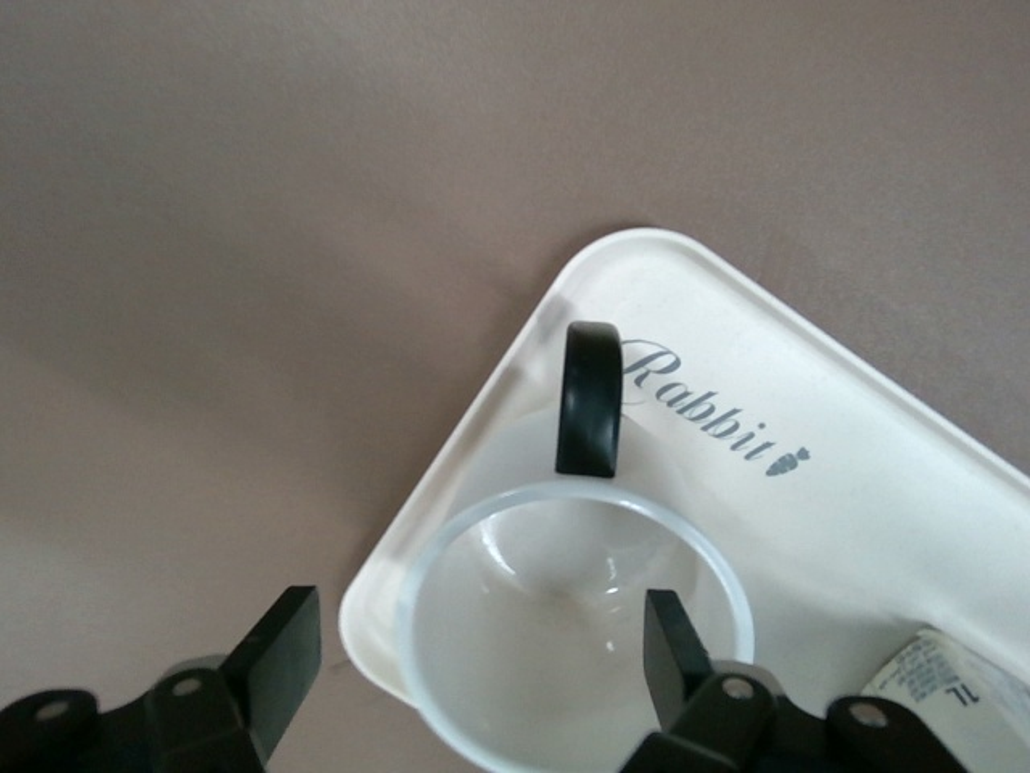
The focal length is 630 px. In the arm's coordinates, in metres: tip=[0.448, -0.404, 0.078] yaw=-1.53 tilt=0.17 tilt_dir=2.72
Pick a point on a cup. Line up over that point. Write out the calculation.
Cup: pixel (520, 611)
Going straight down, the gripper lands at: (509, 502)
Gap right in the image ≈ 0.004 m
Gap up in the image ≈ -0.041 m
Image right, in the arm's axes = (cos(yaw), sin(yaw)) = (cos(-1.53), sin(-1.53)) = (0.041, -0.999)
Image up, in the arm's axes = (-sin(yaw), cos(yaw)) = (0.999, 0.041)
Move = gap right * image right + gap up * image up = 0.004 * (0.041, -0.999) + (-0.041) * (0.999, 0.041) = (-0.041, -0.006) m
New position = tip + move = (0.448, -0.404) + (-0.041, -0.006) = (0.407, -0.410) m
Length of the move = sqrt((-0.041)^2 + (-0.006)^2) = 0.041 m
Lined up already (within 0.02 m)? 0.041 >= 0.02, so no
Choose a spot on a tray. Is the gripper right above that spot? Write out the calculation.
Tray: pixel (866, 522)
Going straight down, the gripper lands at: (509, 502)
Gap right in the image ≈ 0.136 m
Gap up in the image ≈ -0.007 m
Image right, in the arm's axes = (cos(yaw), sin(yaw)) = (cos(-1.53), sin(-1.53)) = (0.041, -0.999)
Image up, in the arm's axes = (-sin(yaw), cos(yaw)) = (0.999, 0.041)
Move = gap right * image right + gap up * image up = 0.136 * (0.041, -0.999) + (-0.007) * (0.999, 0.041) = (-0.001, -0.136) m
New position = tip + move = (0.448, -0.404) + (-0.001, -0.136) = (0.447, -0.540) m
Length of the move = sqrt((-0.001)^2 + (-0.136)^2) = 0.136 m
Lined up (within 0.02 m)? 0.136 >= 0.02, so no
